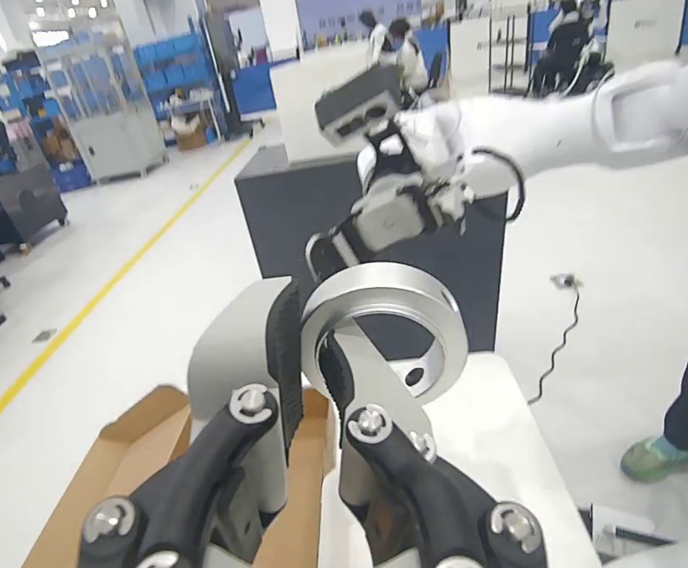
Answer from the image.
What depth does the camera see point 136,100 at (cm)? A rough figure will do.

Point 136,100 sits about 553 centimetres away.

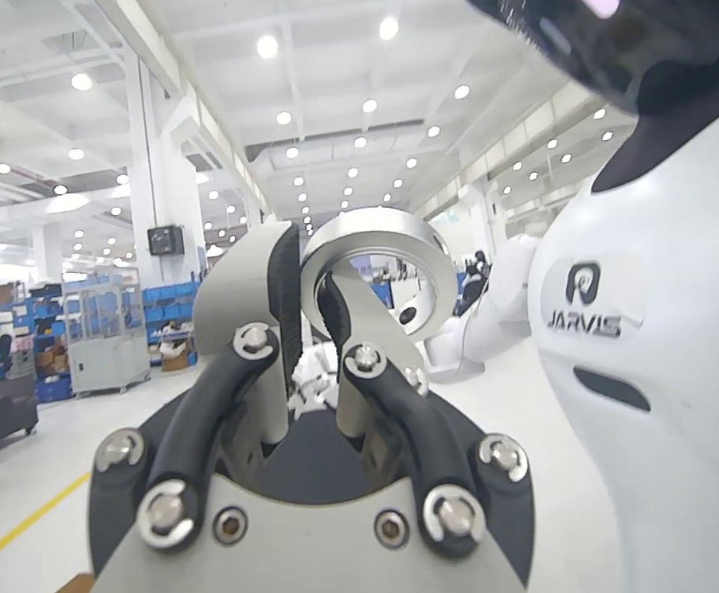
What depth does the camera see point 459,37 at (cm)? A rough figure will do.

Point 459,37 sits about 634 centimetres away.

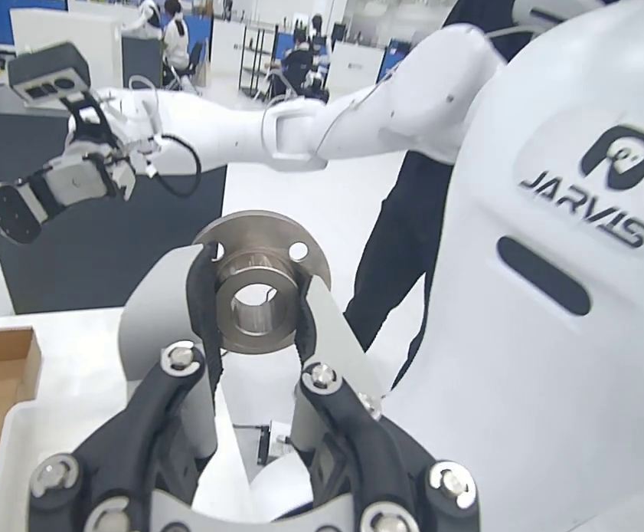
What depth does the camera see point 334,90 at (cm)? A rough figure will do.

Point 334,90 sits about 685 centimetres away.

